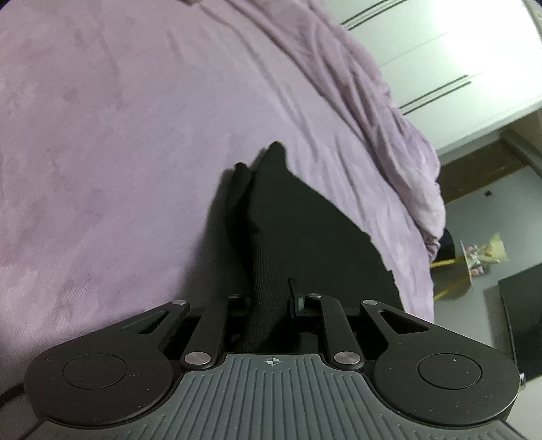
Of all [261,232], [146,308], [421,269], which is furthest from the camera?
[421,269]

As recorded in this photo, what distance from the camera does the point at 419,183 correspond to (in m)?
0.74

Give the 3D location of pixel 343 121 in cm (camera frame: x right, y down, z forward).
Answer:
(18.9, -27.4, 61.3)

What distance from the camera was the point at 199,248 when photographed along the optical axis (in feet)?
0.53

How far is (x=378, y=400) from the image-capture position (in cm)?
4.4

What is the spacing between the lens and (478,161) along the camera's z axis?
269.8cm

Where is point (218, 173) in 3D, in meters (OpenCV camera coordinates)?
(-0.044, -0.043, 0.203)

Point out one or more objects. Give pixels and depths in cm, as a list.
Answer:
- black garment (298, 220): 22.8 cm

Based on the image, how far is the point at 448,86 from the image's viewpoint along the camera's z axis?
4.582ft

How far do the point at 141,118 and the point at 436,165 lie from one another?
104.8 cm

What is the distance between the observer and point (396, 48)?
1.38 m

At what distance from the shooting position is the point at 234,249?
0.18 m

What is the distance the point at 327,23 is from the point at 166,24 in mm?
647

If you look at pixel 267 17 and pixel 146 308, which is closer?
pixel 146 308

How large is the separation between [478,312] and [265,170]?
2.33 m

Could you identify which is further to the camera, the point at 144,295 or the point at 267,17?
the point at 267,17

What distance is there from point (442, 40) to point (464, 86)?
0.41 meters

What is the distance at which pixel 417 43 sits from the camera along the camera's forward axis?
1.29 meters
